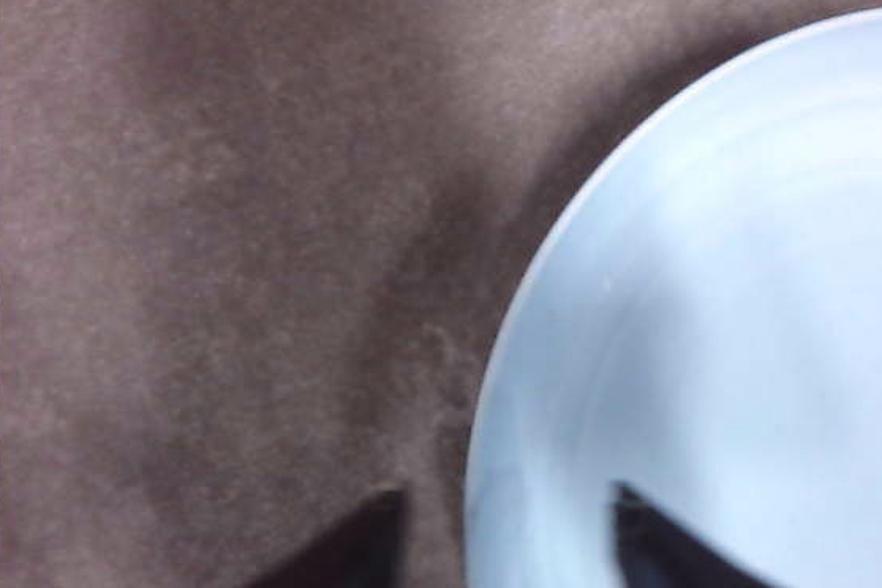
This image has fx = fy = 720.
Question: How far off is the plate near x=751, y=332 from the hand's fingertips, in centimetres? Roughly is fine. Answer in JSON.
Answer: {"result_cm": 7}

